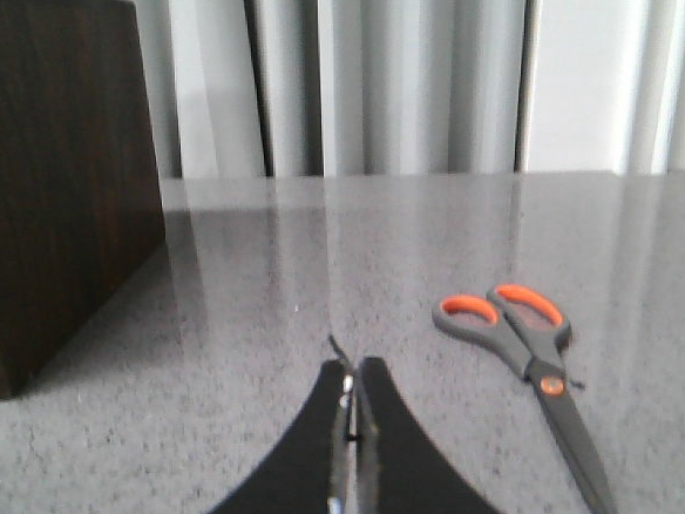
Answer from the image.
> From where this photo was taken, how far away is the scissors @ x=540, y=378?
About 29.2 cm.
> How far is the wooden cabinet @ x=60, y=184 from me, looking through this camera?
About 34.0 cm.
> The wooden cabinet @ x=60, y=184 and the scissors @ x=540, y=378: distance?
About 28.8 cm.
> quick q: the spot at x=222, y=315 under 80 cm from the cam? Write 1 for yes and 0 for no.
1
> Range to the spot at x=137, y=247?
About 46.3 cm.
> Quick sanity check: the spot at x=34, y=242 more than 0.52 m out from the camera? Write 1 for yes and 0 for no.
0
